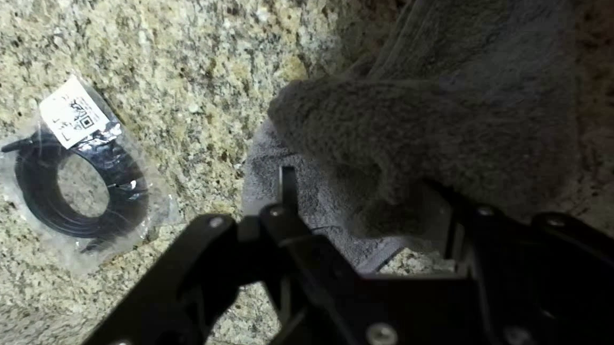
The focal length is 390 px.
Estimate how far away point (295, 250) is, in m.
0.097
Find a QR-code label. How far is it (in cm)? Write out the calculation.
Pixel: (72, 115)
Endpoints: (54, 92), (87, 135)
Span in the image = √((87 − 54)² + (135 − 92)²) = 54 px
Physical span ≈ 5.1 cm
Distance = focal length × physical span / span in the image = 390 × 5.1 / 54 = 36.8 cm
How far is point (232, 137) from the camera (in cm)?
36.8
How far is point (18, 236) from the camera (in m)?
0.480
